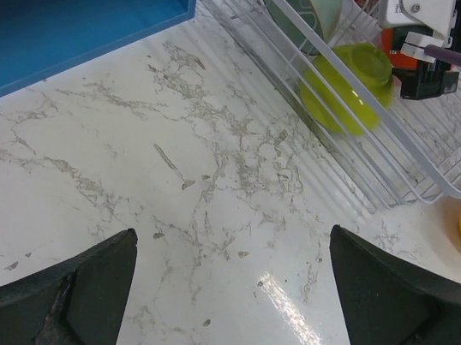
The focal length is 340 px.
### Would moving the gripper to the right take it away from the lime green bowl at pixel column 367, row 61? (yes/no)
No

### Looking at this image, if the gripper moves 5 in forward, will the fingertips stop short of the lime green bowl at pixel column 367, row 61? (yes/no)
Yes

